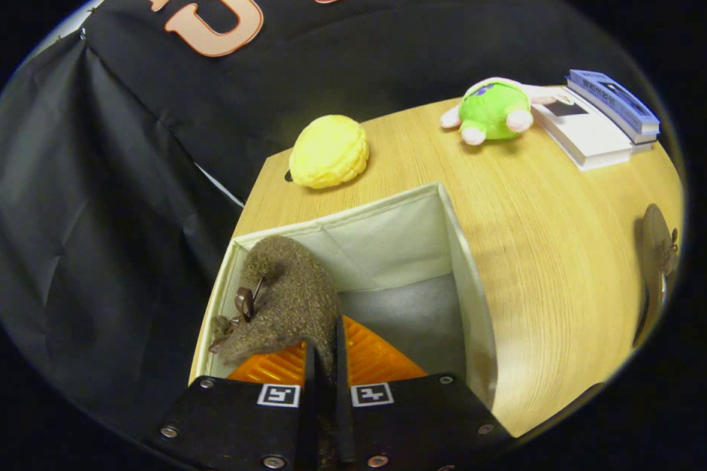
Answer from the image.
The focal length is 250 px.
Once the image is turned upside down by a half-turn rotation, is the yellow bun-shaped plush on the left or right of the green plush turtle?
right
The arm must reach the yellow bun-shaped plush, starting from the green plush turtle; which direction across the image is that, left or right?
left
